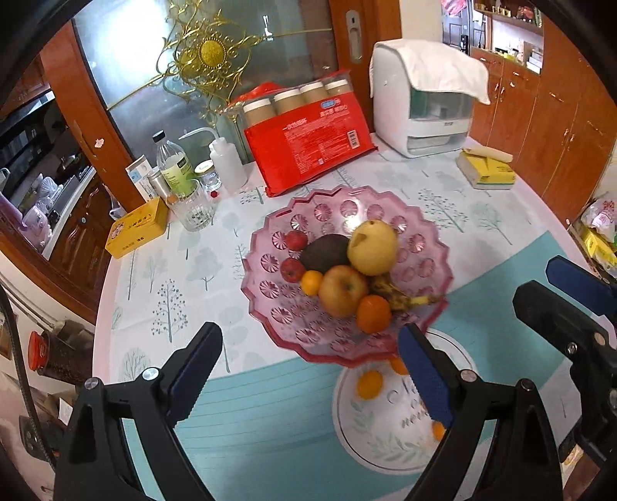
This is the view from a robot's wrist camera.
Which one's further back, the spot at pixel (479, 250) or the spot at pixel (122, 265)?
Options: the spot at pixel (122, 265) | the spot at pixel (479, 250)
the spot at pixel (122, 265)
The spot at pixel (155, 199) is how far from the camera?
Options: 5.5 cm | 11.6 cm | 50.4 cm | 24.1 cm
50.4 cm
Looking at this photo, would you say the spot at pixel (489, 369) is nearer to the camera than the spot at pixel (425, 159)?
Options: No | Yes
Yes
